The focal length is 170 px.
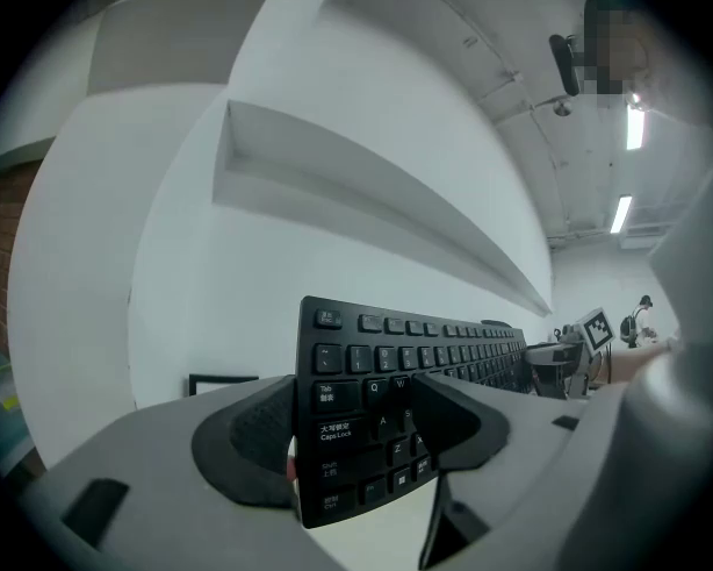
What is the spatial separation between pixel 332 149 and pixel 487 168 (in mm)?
868

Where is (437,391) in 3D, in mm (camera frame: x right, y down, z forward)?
(41, 54, 77)

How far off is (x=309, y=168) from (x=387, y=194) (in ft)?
0.760

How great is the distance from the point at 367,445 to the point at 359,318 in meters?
0.083

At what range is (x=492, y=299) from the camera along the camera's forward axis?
94.4 cm

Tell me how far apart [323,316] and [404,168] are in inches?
16.83

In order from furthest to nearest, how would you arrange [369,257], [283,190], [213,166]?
[369,257] > [283,190] > [213,166]

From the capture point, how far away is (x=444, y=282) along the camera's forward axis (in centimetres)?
67.9

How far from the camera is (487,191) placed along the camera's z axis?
63.4 centimetres

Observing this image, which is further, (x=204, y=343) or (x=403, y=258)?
(x=403, y=258)

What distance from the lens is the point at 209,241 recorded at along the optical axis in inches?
12.17

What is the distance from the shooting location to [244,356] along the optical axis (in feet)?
1.086

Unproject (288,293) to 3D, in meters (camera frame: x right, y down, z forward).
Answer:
(-0.158, 0.019, 0.392)

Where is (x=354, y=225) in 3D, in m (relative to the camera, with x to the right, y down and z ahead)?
(-0.005, -0.174, 0.487)

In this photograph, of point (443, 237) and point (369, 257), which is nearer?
point (369, 257)

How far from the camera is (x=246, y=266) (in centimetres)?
34.9

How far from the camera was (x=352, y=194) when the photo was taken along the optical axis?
48.4cm

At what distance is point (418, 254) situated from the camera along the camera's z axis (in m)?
0.610

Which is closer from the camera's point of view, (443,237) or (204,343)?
(204,343)

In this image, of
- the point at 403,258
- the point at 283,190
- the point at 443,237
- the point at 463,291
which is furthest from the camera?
the point at 463,291

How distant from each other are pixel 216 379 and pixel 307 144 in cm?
53.9

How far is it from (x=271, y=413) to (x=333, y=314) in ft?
0.210

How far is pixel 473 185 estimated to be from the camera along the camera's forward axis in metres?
0.559
